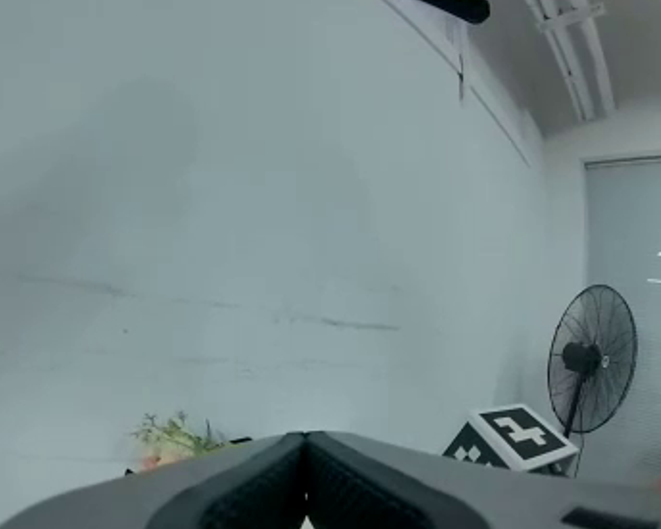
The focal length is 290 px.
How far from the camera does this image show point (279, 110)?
2.043 ft

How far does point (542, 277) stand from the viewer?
1.925m

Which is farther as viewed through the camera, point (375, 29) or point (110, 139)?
point (375, 29)

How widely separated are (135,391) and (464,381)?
1.213 m

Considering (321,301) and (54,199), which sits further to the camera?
(321,301)

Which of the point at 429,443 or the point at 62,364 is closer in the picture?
the point at 62,364

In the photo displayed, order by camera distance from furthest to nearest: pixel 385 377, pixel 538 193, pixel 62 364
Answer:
pixel 538 193 → pixel 385 377 → pixel 62 364

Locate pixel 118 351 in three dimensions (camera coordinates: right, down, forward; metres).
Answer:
(-0.365, 0.145, 0.406)

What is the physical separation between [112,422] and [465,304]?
47.48 inches

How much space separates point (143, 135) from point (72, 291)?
0.303 m

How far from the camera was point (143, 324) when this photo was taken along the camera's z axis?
438mm

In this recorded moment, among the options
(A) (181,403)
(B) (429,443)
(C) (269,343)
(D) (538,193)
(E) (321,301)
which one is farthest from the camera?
(D) (538,193)

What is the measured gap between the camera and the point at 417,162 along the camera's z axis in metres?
0.943

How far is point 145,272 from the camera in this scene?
0.446m

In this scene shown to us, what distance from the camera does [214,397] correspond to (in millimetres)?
509

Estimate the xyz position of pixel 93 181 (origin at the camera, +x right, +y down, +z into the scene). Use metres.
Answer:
(-0.397, -0.151, 0.392)

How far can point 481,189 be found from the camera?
1248 millimetres

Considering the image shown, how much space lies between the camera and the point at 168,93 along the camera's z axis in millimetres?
470

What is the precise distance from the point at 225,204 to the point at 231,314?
21.9cm

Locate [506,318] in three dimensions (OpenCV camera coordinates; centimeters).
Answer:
(94.9, 27.2, 143.3)

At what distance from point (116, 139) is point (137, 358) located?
396mm

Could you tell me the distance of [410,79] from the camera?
94.8 cm

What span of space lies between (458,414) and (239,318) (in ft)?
3.574
